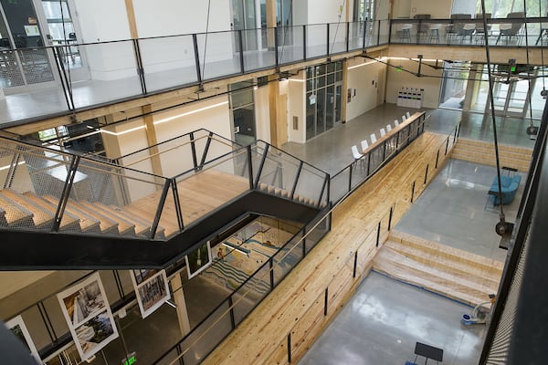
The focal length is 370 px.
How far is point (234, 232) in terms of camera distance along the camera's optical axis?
7.84 metres

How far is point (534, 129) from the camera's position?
1192cm

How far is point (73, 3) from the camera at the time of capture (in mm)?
7492

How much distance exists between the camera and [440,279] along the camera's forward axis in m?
8.18

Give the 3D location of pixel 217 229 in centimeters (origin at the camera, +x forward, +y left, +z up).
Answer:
(578, 87, -73)

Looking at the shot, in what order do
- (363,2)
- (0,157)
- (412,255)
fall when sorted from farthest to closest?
(363,2) > (412,255) > (0,157)

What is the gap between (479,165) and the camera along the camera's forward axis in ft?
43.8

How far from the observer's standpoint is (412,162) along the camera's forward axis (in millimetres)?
12539

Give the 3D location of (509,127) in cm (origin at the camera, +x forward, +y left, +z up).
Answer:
(1528, -965, 227)

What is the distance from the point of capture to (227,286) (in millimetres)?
8242

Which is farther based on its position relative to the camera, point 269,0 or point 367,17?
point 367,17

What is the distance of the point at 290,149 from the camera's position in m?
13.9

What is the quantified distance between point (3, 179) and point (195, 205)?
94.0 inches

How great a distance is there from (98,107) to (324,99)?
1077cm

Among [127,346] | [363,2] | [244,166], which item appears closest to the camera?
[244,166]

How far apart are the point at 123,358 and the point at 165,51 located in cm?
596

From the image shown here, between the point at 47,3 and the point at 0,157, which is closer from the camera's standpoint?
the point at 0,157

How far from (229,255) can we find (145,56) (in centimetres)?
447

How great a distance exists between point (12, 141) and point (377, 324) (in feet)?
21.5

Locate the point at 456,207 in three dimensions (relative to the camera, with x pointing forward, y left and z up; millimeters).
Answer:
(10688, -5228, -721)

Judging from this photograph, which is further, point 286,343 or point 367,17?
point 367,17

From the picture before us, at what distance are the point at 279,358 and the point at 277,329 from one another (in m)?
0.54

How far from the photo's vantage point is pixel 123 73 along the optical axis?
22.3 ft
